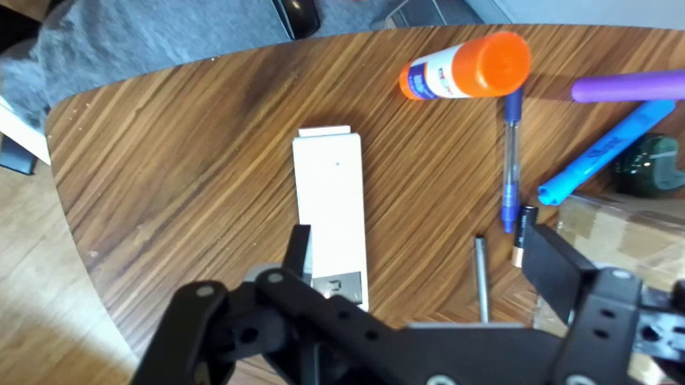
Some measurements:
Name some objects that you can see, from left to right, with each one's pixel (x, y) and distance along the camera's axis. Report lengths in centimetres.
white rectangular device: [35, 141], 72.8 cm
gray fabric: [82, 45], 66.7 cm
white rectangular device: [327, 160], 25.4 cm
gray metal rod: [480, 241], 30.1 cm
orange glue stick: [496, 64], 17.2 cm
blue pen: [510, 206], 29.6 cm
blue marker: [554, 191], 29.1 cm
cardboard box: [646, 238], 23.6 cm
purple marker: [667, 85], 23.2 cm

